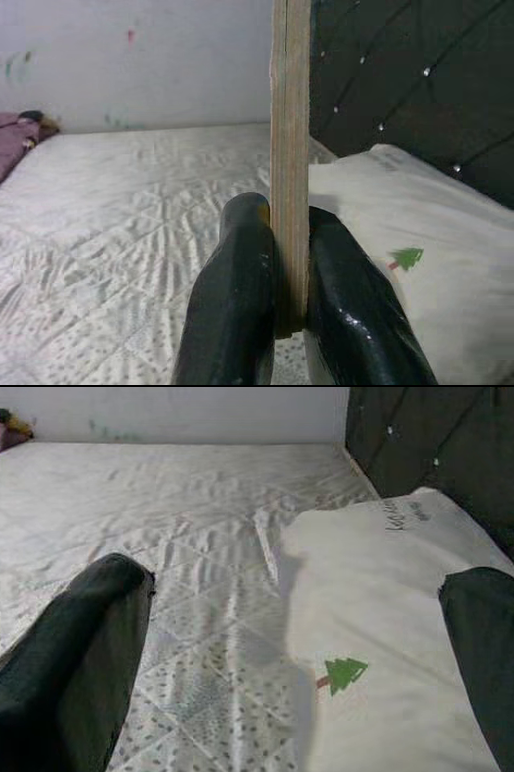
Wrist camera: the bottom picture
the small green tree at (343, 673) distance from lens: 447 mm
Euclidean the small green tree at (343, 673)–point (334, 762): 84 mm
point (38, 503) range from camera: 1051 mm
